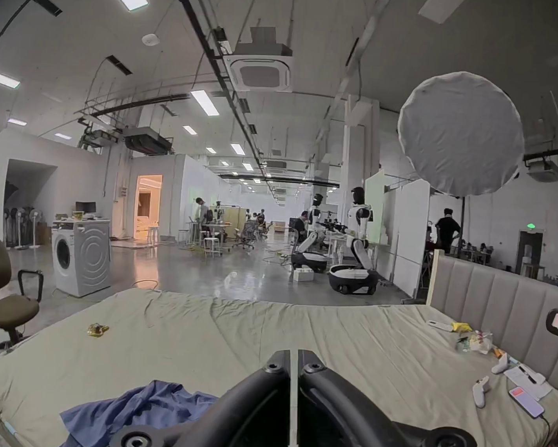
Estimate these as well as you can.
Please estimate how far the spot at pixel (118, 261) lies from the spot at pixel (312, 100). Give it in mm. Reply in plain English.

The 3D distance between the spot at pixel (118, 261) and the spot at pixel (312, 100) comes to 7010 millimetres.

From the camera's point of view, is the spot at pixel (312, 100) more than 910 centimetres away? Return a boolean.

False

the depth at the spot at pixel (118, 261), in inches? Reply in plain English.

The estimated depth of the spot at pixel (118, 261) from the camera is 152.5 inches.

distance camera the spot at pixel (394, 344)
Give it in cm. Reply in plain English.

From the lens, the spot at pixel (394, 344) is about 73.8 centimetres away.

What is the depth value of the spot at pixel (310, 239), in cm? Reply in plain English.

Looking through the camera, the spot at pixel (310, 239) is about 433.1 centimetres away.

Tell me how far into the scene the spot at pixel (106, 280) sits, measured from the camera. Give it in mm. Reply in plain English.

The z-distance from the camera to the spot at pixel (106, 280) is 2180 millimetres.

